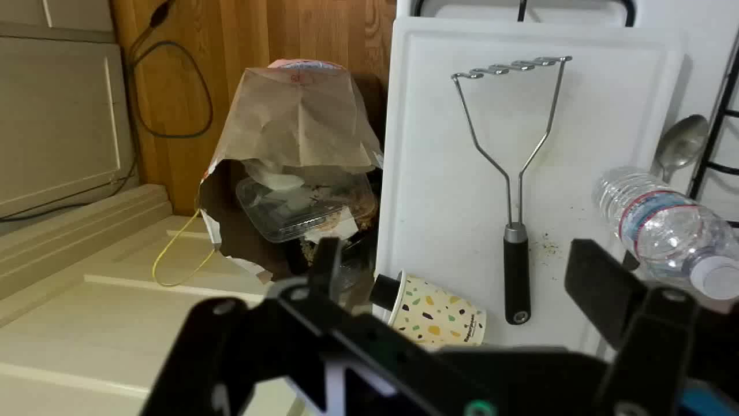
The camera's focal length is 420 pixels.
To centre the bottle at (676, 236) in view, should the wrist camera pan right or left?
right
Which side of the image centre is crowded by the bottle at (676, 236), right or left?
right
